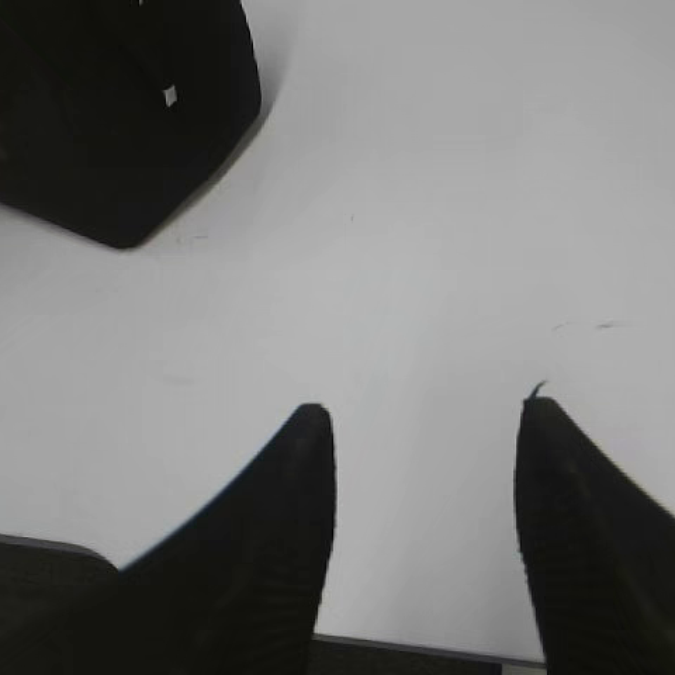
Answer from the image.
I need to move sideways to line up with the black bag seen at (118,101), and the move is 15.5 centimeters left.
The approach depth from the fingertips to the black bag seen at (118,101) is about 27.6 centimeters.
